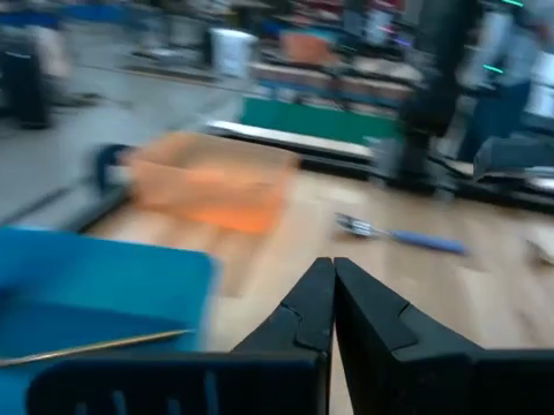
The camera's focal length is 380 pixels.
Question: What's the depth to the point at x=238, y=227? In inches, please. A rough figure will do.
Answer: ~18in.

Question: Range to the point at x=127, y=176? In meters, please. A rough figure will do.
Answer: ~0.53m.

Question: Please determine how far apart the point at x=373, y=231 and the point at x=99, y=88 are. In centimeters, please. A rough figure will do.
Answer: ~451cm.

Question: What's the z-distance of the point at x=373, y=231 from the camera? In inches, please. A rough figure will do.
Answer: ~19in.

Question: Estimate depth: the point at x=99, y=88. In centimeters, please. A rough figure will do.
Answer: ~425cm.

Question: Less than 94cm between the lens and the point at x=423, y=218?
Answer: Yes.

